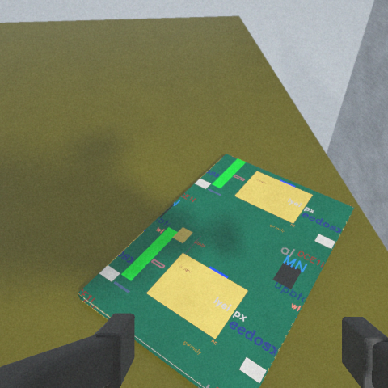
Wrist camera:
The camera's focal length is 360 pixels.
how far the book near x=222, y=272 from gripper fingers Looks like 18.3 cm.
